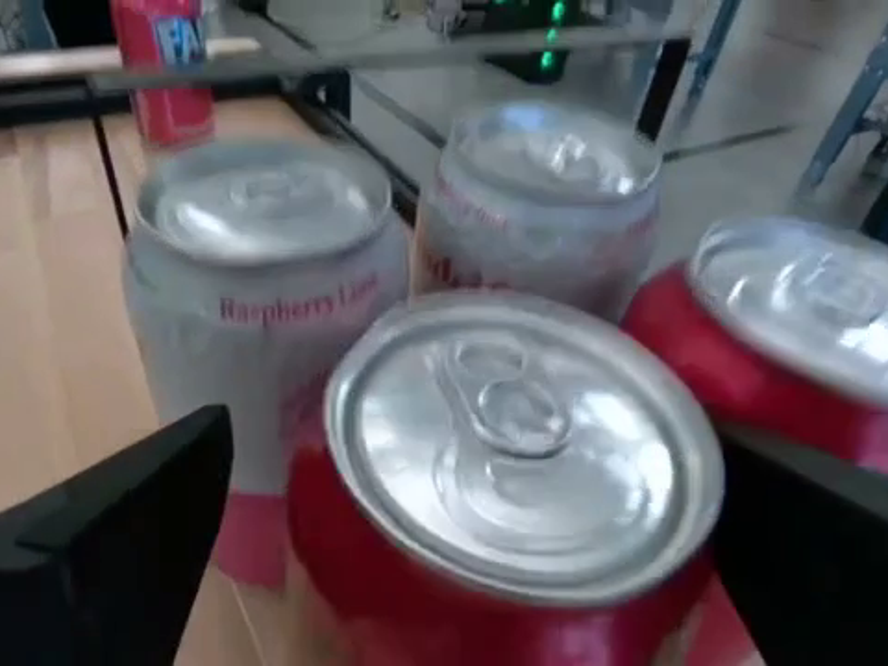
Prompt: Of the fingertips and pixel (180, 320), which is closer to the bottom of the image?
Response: the fingertips

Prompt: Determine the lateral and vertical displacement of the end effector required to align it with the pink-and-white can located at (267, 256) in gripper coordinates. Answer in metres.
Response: left 0.034 m and up 0.029 m

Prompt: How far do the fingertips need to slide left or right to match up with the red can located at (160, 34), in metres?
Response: left 0.184 m

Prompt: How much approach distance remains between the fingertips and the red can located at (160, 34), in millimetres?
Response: 396 mm

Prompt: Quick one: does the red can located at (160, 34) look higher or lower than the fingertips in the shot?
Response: higher

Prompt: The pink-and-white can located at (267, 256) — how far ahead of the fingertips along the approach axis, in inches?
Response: 0.6 in

